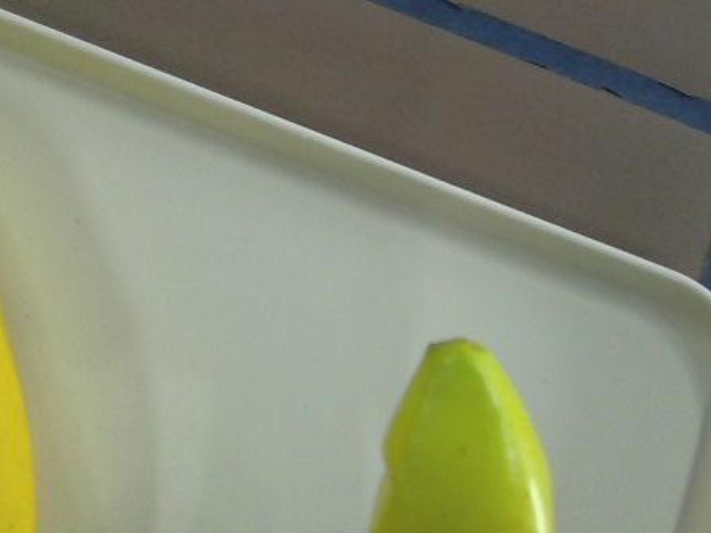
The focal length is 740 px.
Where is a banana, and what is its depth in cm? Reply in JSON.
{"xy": [463, 495], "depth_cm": 11.7}
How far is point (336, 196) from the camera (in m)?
0.214
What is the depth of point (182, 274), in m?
0.208
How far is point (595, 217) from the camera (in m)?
0.220
